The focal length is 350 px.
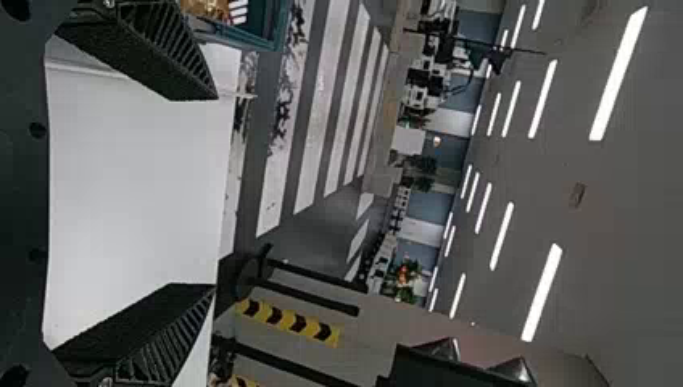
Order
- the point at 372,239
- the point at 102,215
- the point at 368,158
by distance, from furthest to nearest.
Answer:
1. the point at 372,239
2. the point at 368,158
3. the point at 102,215

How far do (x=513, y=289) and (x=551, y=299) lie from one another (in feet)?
4.281

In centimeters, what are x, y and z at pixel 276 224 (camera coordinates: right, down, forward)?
(-55.7, 28.2, 298.0)

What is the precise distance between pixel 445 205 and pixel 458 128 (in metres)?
3.268

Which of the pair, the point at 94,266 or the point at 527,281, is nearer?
the point at 94,266

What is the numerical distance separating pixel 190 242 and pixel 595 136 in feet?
13.564

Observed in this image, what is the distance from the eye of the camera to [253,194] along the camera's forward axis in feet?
8.044

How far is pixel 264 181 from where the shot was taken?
257.5 centimetres

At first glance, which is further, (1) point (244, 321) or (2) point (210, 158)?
(1) point (244, 321)

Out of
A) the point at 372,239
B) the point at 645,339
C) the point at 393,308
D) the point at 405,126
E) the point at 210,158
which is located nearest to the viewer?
the point at 210,158

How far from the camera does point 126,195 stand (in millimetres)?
441

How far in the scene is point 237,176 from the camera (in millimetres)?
2184

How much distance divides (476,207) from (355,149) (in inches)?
216.48

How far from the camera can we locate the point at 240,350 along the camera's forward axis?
67.72 inches

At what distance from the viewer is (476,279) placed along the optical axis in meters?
7.332

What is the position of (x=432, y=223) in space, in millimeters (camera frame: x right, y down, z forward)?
(3878, 1345, 14935)

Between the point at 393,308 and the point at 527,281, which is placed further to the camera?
the point at 527,281

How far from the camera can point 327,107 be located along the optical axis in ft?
11.699

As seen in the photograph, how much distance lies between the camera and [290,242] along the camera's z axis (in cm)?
346.9

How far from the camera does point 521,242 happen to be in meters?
5.112

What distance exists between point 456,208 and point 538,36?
734.3 cm

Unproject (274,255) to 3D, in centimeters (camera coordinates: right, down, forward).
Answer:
(-59.9, 57.0, 312.6)

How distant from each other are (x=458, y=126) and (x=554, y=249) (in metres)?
11.451
